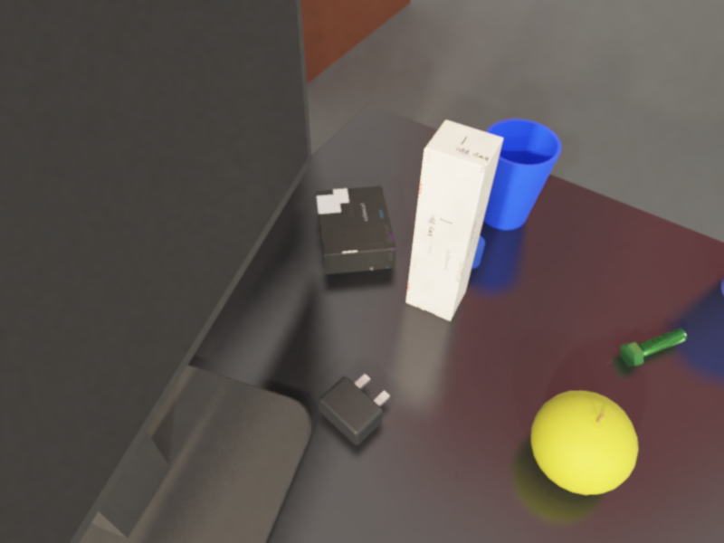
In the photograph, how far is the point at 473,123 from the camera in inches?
75.17

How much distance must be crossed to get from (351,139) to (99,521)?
48.3cm

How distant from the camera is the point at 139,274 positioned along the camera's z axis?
316 millimetres

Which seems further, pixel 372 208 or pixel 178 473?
pixel 372 208

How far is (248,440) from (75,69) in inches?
12.00

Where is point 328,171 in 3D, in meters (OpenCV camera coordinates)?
(-0.039, -0.115, 0.666)

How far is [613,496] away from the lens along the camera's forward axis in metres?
0.437

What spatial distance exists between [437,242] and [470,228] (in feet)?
0.119

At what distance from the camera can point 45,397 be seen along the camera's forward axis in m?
0.268

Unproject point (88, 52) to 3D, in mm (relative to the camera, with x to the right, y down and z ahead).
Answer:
(-112, -90, 238)

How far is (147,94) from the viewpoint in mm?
282

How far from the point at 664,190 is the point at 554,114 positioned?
446mm

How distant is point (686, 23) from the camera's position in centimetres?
234.7

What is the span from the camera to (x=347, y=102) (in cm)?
197.5

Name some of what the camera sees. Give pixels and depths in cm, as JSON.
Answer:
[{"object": "cup", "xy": [519, 178], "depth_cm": 54.5}, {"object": "plug", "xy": [353, 408], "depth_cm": 45.4}, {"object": "box", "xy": [450, 215], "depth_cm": 44.2}]

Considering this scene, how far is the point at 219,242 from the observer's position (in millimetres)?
399

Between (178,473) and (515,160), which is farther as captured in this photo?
(515,160)

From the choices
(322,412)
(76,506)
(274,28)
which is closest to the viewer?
(76,506)
